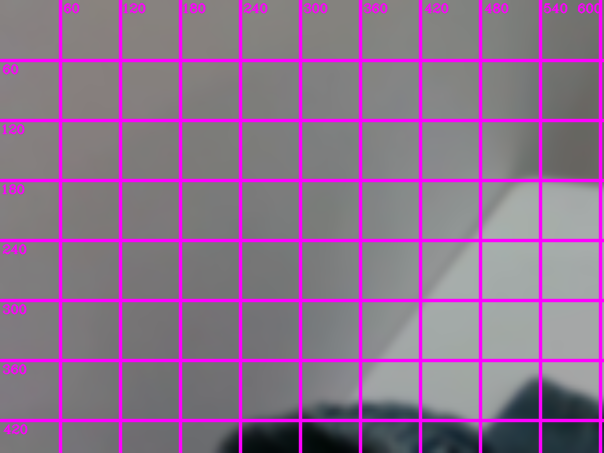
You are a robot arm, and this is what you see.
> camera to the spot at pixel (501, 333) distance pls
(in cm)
About 58.8 cm.
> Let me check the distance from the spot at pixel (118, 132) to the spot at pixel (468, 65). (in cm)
About 40.9 cm.
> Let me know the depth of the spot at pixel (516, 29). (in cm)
About 66.6 cm.
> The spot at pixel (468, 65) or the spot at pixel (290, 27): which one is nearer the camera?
The spot at pixel (290, 27).
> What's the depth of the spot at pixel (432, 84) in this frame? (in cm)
About 55.1 cm.
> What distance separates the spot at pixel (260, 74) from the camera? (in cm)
About 37.8 cm.
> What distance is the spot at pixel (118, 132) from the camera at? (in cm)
About 31.4 cm.
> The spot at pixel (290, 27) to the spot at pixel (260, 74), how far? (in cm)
About 4.0 cm.
